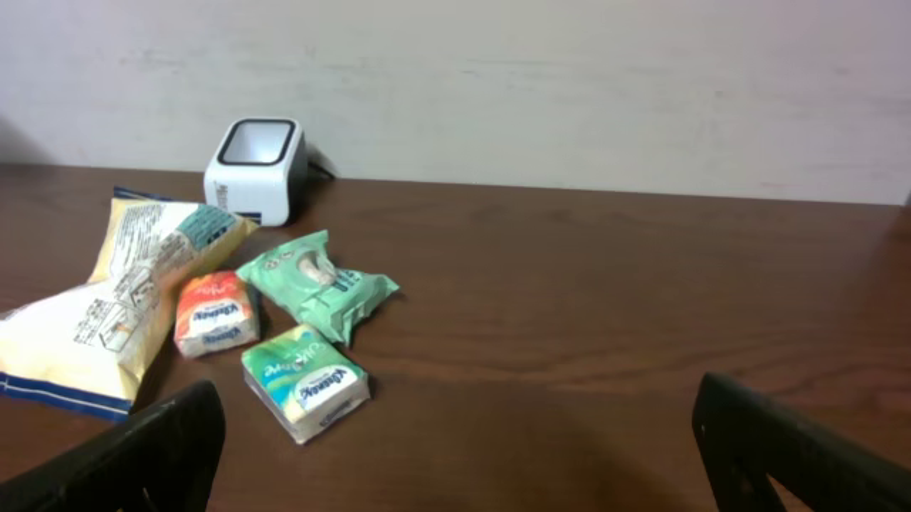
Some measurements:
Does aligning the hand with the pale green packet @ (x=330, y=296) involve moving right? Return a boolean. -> false
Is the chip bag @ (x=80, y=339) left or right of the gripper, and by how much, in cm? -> 23.1 cm left
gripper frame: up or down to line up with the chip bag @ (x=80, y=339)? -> down
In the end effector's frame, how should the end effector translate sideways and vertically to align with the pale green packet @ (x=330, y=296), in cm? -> 8.9 cm left / 9.7 cm down
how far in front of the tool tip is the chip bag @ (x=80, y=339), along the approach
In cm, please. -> approximately 16.2 cm
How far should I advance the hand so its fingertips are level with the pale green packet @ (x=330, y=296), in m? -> approximately 0.222 m
